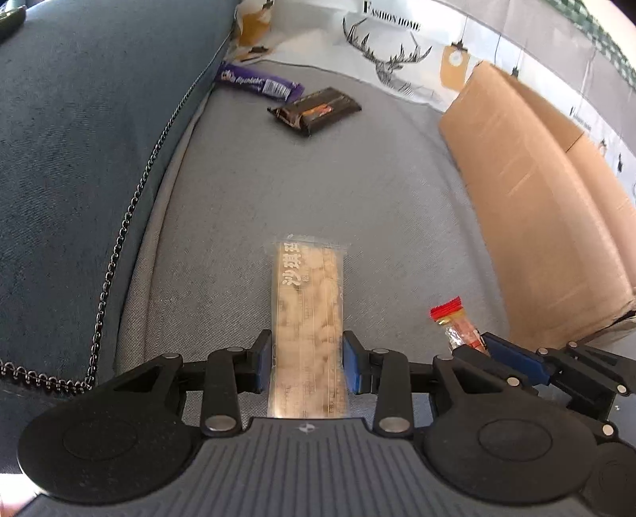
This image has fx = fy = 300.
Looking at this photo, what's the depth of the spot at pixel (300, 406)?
The depth is 12.5 cm.
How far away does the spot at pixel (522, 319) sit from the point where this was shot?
Maybe 21.7 cm.
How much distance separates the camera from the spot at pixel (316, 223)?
Roughly 23.2 cm.
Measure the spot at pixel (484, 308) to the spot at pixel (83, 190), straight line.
Roughly 30.1 cm.
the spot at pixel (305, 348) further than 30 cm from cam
No
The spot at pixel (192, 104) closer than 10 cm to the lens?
No
